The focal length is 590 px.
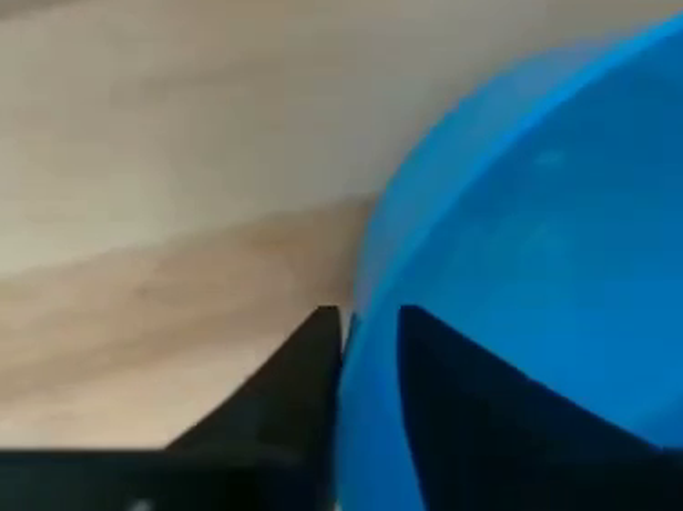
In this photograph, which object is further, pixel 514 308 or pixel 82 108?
pixel 514 308

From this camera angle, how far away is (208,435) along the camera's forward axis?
61 mm

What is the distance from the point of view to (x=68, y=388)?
0.122 meters

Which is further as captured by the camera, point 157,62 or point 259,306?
point 259,306

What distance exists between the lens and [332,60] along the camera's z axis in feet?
0.334

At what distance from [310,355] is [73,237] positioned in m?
0.055

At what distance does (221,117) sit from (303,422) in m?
0.060

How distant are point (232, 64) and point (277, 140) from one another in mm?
16

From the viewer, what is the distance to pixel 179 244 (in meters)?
0.112

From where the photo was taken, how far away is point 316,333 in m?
0.091

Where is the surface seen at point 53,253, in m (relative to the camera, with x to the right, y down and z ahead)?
(-0.054, 0.000, 0.109)

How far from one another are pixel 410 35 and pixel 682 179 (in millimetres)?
61

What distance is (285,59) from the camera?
10.0 centimetres

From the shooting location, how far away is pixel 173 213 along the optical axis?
4.30 inches

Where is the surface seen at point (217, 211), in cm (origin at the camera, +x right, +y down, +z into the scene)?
(-2.4, -0.8, 11.1)

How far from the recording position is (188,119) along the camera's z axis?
10.2cm

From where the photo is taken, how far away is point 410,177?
0.102 m

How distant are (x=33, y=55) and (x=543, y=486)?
9.6cm

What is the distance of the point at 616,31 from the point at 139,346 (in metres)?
0.110

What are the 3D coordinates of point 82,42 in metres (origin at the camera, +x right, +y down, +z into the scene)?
(-0.043, -0.035, 0.094)

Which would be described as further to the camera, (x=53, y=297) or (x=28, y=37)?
(x=53, y=297)
